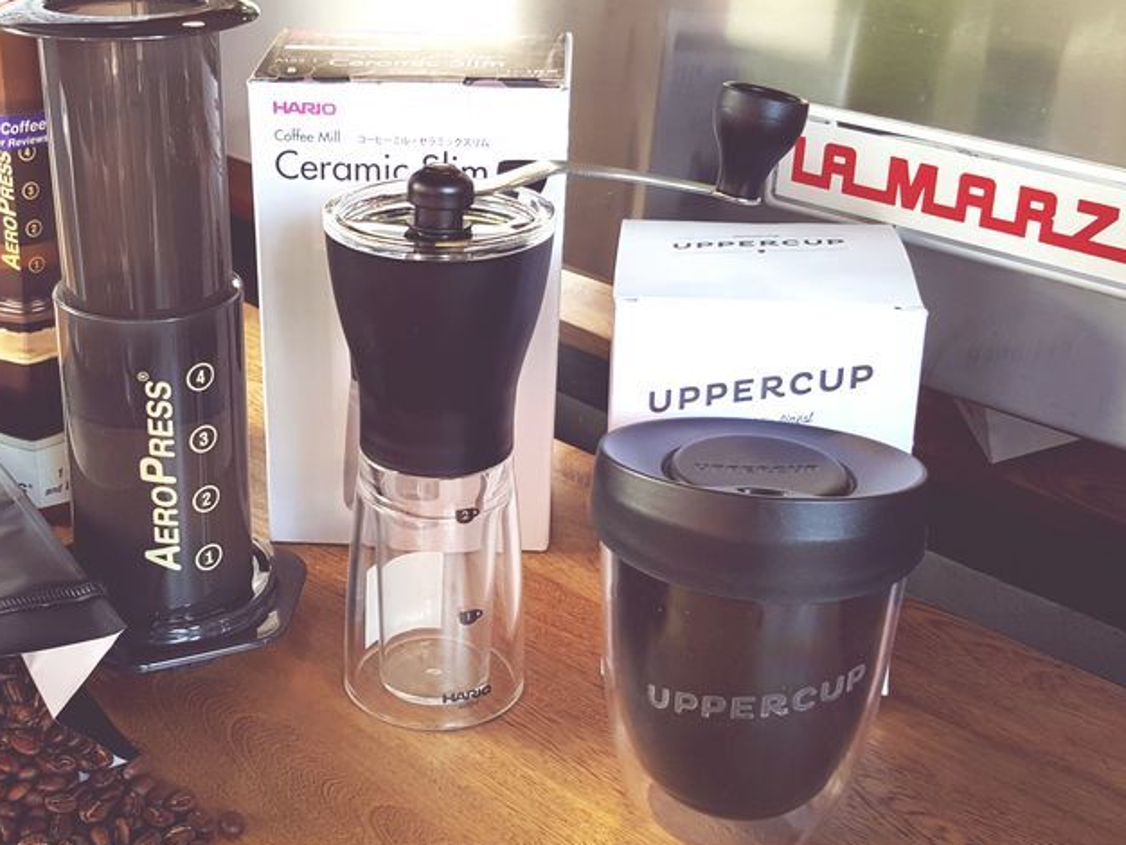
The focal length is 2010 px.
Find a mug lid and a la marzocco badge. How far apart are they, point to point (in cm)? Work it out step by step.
Mug lid: at (761, 507), depth ~ 57.8 cm
La marzocco badge: at (1119, 232), depth ~ 69.2 cm
Gap in the image plane ~ 17.0 cm
Depth gap = 69.2 - 57.8 = 11.4 cm
Straight-line distance = sqrt(gap in the image plane**2 + depth gap**2) = sqrt(17.0**2 + 11.4**2) = 20.5 cm
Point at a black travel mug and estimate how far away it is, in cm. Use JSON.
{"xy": [747, 613], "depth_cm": 59.5}
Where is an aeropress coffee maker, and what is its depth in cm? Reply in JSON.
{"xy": [153, 322], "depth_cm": 70.3}
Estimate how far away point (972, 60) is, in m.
0.717
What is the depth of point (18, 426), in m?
0.851
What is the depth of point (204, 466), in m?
0.732
